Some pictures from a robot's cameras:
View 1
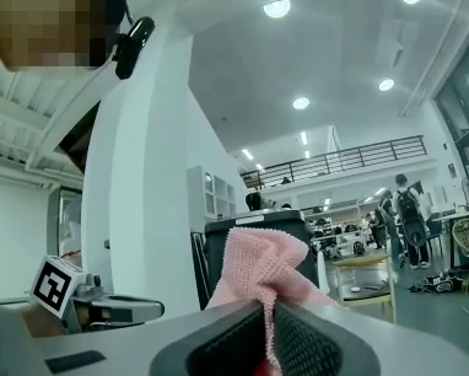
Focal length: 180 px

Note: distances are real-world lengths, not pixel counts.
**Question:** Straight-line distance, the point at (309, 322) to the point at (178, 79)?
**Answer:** Close to 1150 millimeters.

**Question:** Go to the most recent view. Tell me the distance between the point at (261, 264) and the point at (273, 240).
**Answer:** The distance is about 17 millimeters.

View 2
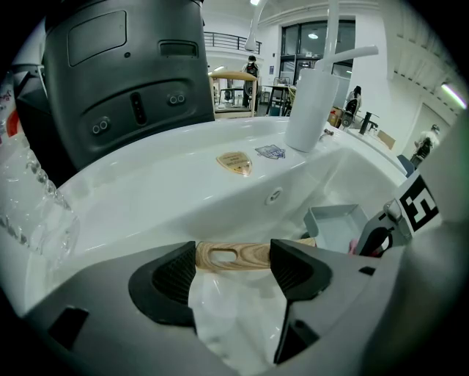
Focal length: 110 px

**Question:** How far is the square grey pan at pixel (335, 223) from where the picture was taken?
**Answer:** I'd estimate 196 millimeters.

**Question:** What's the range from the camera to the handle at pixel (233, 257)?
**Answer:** Roughly 87 millimeters from the viewpoint.

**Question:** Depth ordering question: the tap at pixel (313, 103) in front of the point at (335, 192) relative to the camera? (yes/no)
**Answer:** Yes

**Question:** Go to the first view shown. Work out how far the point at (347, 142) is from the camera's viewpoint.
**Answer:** I'd say 6181 millimeters.

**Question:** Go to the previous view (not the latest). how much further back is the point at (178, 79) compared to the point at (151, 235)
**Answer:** by 355 millimeters

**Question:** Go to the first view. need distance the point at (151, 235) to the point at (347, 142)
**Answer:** approx 7468 millimeters

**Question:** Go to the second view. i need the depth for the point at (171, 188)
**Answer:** That's 93 millimeters.

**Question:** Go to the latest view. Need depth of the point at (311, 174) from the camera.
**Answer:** Estimated at 163 millimeters.

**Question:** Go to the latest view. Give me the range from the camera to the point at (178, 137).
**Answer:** The camera is 116 millimeters from the point at (178, 137).

